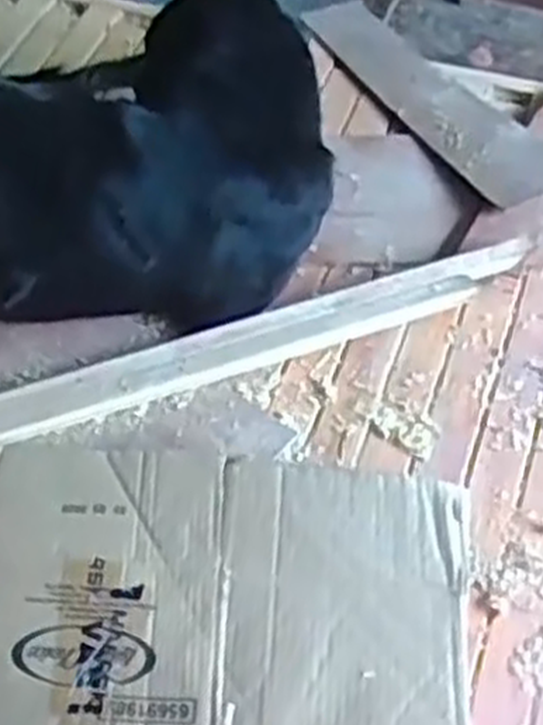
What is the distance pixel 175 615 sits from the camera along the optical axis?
774 mm

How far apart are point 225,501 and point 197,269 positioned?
8.35 inches

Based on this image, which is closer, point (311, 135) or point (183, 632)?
point (183, 632)

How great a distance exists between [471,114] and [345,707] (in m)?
0.70

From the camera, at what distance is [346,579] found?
0.79 meters

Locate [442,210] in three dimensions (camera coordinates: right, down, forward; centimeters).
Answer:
(17.2, -15.3, 108.4)

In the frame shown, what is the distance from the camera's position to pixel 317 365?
0.96 metres

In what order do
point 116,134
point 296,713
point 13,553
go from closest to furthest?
point 296,713, point 13,553, point 116,134

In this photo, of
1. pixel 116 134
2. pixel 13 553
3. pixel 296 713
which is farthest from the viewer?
pixel 116 134

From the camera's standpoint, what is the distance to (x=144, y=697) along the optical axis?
727mm

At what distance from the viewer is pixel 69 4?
4.394 ft

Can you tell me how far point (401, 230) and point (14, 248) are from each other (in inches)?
15.55

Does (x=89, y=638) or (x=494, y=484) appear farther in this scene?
(x=494, y=484)

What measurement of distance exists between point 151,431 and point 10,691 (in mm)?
259

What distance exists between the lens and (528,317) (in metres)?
1.00

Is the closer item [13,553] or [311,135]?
[13,553]

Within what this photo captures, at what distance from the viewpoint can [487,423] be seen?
924 mm

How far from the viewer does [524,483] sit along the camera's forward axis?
0.87 meters

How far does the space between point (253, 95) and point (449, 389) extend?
31.3cm

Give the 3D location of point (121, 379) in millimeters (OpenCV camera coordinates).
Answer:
(-132, 15, 904)

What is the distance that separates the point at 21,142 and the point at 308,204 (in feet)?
0.85

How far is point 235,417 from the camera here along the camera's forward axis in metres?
0.91

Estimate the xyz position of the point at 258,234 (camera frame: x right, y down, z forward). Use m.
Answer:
(-0.013, -0.112, 0.929)
